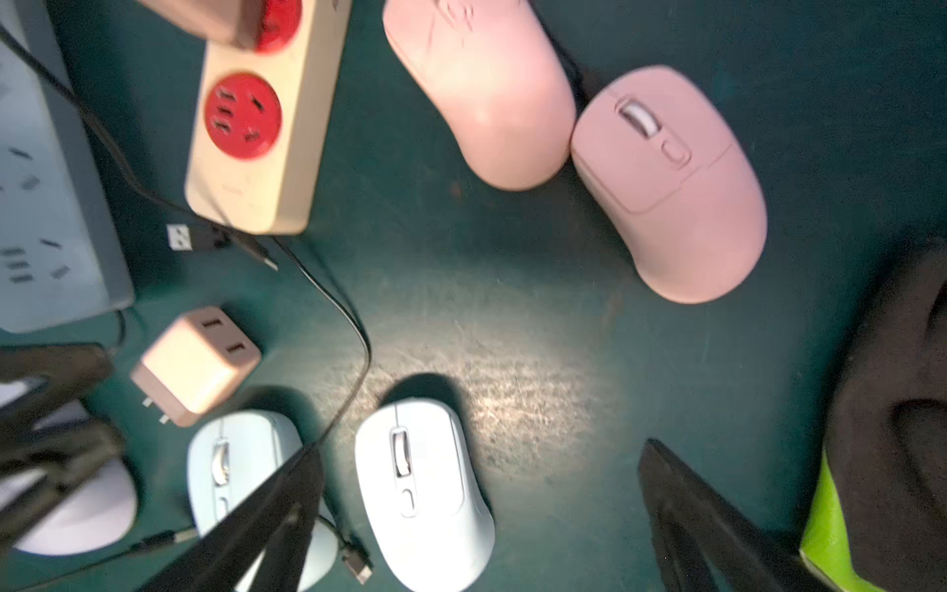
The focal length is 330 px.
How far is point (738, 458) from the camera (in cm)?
18.6
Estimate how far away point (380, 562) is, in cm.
20.7
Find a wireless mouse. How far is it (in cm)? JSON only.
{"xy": [662, 165], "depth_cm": 14.4}
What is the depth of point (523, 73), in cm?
14.7
